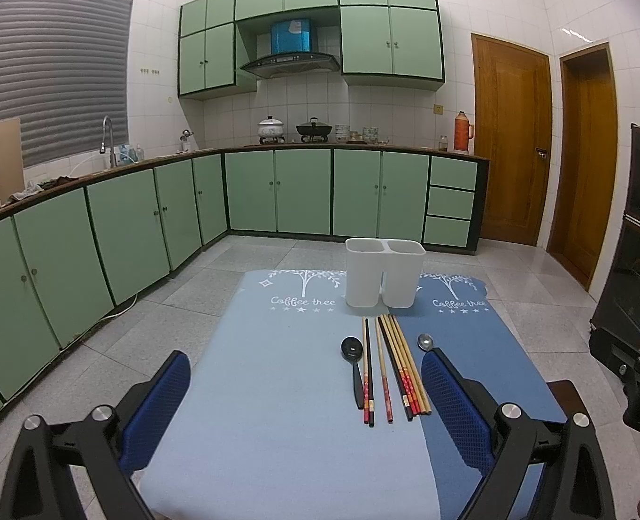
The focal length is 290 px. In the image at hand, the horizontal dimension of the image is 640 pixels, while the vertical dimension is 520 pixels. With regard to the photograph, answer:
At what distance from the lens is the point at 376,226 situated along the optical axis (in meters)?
2.225

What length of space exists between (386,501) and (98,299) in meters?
1.557

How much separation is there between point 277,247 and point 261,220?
354 millimetres

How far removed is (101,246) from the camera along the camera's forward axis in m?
1.169

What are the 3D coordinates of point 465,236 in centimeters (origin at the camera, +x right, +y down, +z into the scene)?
(116.0, -19.5, 208.0)

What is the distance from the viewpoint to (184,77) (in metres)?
2.091

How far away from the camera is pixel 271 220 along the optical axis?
240.6 cm

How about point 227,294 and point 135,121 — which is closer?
point 227,294

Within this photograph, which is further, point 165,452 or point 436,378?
point 165,452

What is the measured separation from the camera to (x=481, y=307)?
22.05 inches

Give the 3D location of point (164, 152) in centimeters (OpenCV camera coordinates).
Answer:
(-138.0, -97.7, 217.5)

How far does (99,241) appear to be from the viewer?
115.8cm

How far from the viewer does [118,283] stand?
1.302 meters

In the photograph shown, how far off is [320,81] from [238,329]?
2.549m

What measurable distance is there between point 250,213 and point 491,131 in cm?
237.1

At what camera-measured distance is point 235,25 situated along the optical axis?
5.984ft

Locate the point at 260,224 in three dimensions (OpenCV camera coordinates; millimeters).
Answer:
(-509, -310, 2443)

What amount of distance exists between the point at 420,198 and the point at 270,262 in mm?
1207

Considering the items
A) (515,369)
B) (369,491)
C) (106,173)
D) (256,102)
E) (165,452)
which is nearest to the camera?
(369,491)

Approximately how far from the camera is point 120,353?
3.456 ft

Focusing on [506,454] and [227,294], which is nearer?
[506,454]

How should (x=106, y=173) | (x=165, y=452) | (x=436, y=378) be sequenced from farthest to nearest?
(x=106, y=173) > (x=165, y=452) > (x=436, y=378)

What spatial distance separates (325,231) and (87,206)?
1751 millimetres
